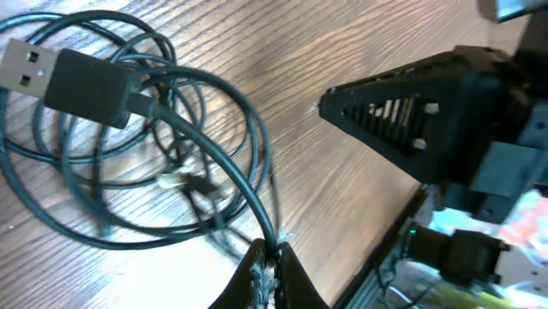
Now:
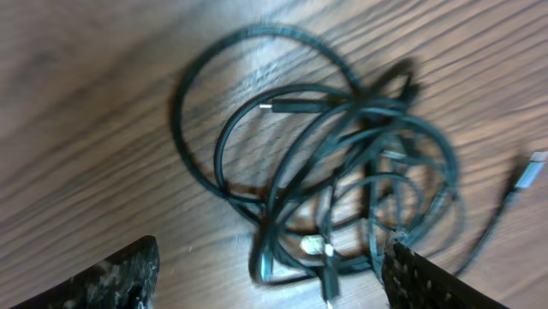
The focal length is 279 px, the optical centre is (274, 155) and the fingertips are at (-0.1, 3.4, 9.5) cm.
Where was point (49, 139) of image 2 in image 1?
out of view
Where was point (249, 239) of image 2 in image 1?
[76, 203]
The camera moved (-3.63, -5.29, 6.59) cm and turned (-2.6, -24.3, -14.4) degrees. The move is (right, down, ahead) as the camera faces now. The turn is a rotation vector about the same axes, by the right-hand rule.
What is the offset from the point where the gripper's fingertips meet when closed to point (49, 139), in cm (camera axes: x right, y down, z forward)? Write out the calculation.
In image 1: out of view, so can't triangulate
Estimated depth ~ 13.4 cm
Right of the camera ~ -11.0 cm
Down from the camera ~ -0.8 cm
Offset = (right, down, depth) - fingertips = (-11.0, -0.8, 13.4) - (-0.1, 3.4, 9.5) = (-10.9, -4.2, 3.9) cm
Between the fingers? no
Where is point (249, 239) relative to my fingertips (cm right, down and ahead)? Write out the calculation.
In image 1: (76, 203)
Lens distortion: small
Without the rotation = (76, 203) rotated by (2.6, 24.3, 14.4) degrees = (216, 154)
Parallax in y = 154 - 239 = -85 px
Pixels from centre = 154 - 155 = -1 px
Depth = (focal length * move down - pixels from centre * move ahead) / parallax = (279 * (-5.29) - (-1) * 6.59) / (-85) = (-1475.91 - (-6.59)) / (-85) = -1469.32 / (-85) = 17.3 cm
Right of the camera = (x - centre x) * depth / focal length = (249 - 274) * 17.3 / 279 = -1.6 cm
Down from the camera = (y - centre y) * depth / focal length = (239 - 155) * 17.3 / 279 = 5.2 cm
Offset = (right, down, depth) - fingertips = (-1.6, 5.2, 17.3) - (-0.1, 3.4, 9.5) = (-1.5, 1.8, 7.8) cm
Between the fingers? no
